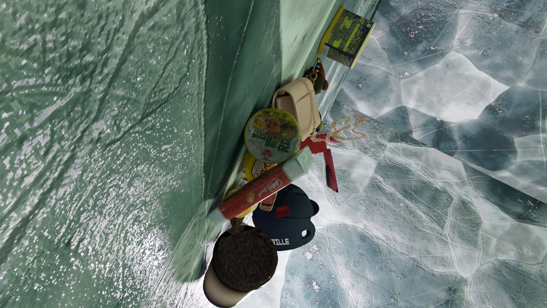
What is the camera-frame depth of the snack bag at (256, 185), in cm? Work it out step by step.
Edge pixels: (210, 220), (312, 155)
True span across the view ≈ 22.9 cm
Apparent span = √((312 - 210)² + (220 - 155)²) = 121 px
Focal length ≈ 390 px
Depth = focal length × true span / apparent span = 390 × 22.9 / 121 = 73.8 cm
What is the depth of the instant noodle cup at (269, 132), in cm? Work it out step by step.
Edge pixels: (243, 136), (300, 136)
True span across the view ≈ 10.6 cm
Apparent span = 300 - 243 = 57 px
Depth = focal length × true span / apparent span = 390 × 10.6 / 57 = 72.5 cm
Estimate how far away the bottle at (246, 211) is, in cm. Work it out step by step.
Edge pixels: (231, 189), (248, 214)
True span across the view ≈ 6.5 cm
Apparent span = √((248 - 231)² + (214 - 189)²) = 30 px
Depth = focal length × true span / apparent span = 390 × 6.5 / 30 = 84.5 cm
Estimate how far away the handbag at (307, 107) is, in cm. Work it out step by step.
Edge pixels: (281, 86), (358, 139)
True span across the view ≈ 19.9 cm
Apparent span = √((358 - 281)² + (139 - 86)²) = 93 px
Depth = focal length × true span / apparent span = 390 × 19.9 / 93 = 83.5 cm
